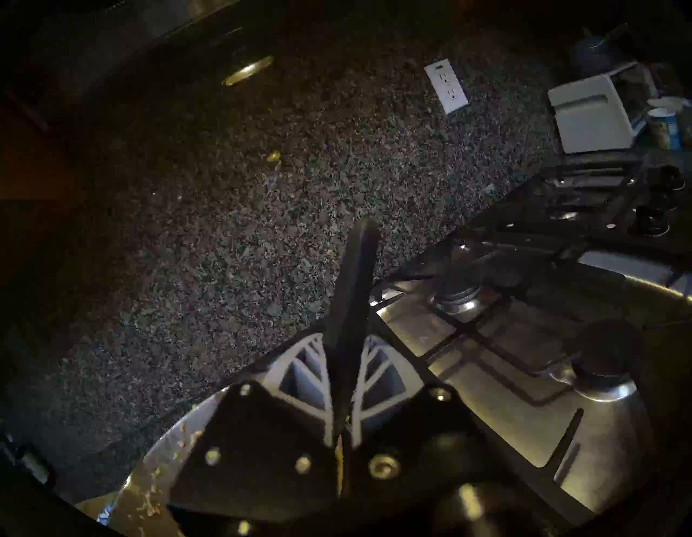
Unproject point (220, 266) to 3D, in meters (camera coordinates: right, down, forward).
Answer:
(-0.232, 0.000, 0.495)

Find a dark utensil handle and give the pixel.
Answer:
(355,269)

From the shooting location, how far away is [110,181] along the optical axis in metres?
0.415

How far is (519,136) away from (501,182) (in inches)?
5.34

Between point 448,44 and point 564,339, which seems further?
point 448,44

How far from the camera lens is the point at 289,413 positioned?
0.234ft

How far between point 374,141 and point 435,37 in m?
0.290

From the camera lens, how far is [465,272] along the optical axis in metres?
0.398

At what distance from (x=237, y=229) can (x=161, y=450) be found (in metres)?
0.384

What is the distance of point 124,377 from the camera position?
0.487 metres

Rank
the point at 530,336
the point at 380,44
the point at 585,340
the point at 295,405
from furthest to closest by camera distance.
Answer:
the point at 380,44, the point at 530,336, the point at 585,340, the point at 295,405

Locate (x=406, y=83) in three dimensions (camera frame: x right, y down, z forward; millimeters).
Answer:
(135, -381, 508)

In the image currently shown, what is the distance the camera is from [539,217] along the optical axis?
0.401 meters

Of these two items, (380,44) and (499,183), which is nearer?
(380,44)

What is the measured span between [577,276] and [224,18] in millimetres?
669

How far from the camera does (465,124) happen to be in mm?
557

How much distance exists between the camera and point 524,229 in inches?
15.64

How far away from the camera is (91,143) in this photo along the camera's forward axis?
39.0 centimetres
